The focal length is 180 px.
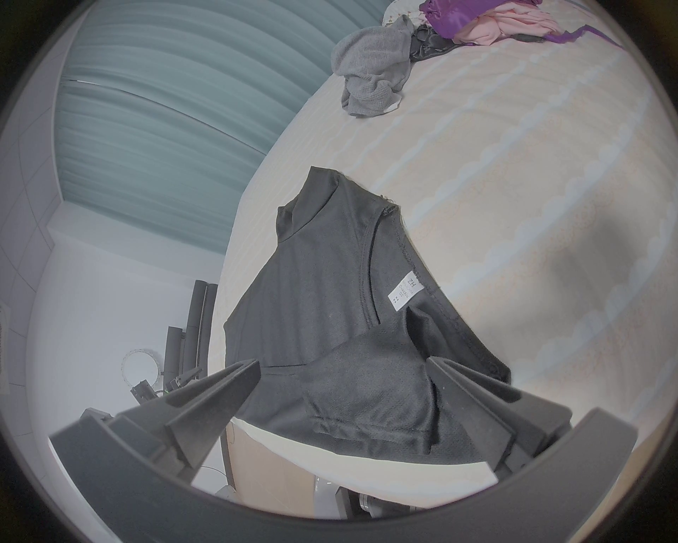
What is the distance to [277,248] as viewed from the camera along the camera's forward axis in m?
0.368

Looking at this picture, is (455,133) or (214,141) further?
(214,141)

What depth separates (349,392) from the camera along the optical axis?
151 millimetres

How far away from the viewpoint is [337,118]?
14.62 inches

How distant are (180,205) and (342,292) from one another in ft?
7.501

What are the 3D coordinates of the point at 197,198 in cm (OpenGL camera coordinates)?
(-145.5, 75.7, -153.1)

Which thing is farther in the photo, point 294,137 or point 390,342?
point 294,137

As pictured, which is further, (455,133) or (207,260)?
(207,260)

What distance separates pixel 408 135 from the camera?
0.195m

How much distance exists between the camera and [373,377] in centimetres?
14.0

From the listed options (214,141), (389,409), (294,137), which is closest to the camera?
(389,409)

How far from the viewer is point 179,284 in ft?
6.028

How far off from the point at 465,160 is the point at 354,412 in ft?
0.846

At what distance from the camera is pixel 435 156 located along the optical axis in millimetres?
162

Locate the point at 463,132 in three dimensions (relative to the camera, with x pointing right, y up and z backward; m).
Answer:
(0.132, 0.146, -0.140)

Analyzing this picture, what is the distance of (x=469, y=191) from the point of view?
0.131 metres

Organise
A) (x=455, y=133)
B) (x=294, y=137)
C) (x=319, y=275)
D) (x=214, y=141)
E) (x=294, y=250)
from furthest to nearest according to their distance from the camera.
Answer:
1. (x=214, y=141)
2. (x=294, y=137)
3. (x=294, y=250)
4. (x=319, y=275)
5. (x=455, y=133)

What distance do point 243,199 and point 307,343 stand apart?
4.301ft

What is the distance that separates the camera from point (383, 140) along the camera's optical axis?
22.8cm

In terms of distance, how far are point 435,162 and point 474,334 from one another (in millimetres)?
168

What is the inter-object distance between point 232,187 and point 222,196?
173mm

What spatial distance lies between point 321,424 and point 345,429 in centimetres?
3.4

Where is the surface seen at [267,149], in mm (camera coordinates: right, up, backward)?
(-587, 1013, -1289)
